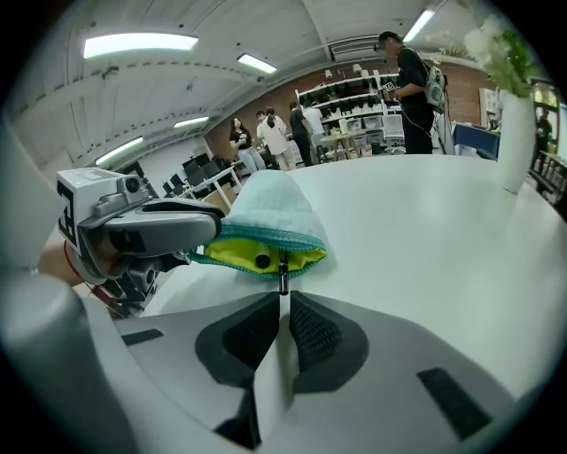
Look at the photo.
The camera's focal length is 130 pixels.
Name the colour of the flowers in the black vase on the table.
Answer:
The vase is white, not black, and the flowers in it are white.
Report the depth value at the spot at (184, 205). I need it in metres.
Answer:
0.129 meters
How far away does the pen at pixel (263, 260) sit from the point where this was shot in metres?
Answer:
0.132 meters
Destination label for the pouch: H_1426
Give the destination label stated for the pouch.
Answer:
H_1426
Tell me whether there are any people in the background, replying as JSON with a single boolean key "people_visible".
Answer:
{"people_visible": true}
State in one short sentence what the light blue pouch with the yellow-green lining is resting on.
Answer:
The pouch is on the white table.
